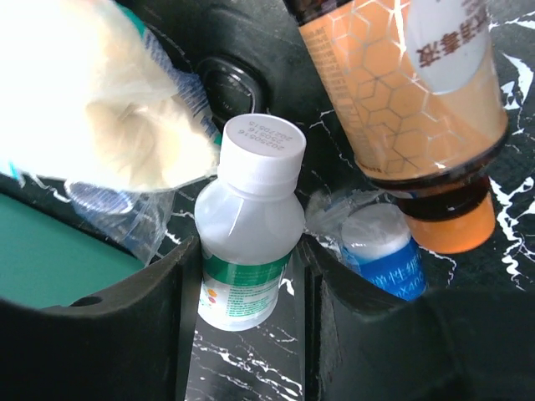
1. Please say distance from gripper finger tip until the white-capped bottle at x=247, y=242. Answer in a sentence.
Measured at the fingertips, my distance to the white-capped bottle at x=247, y=242 is 3.0 cm.
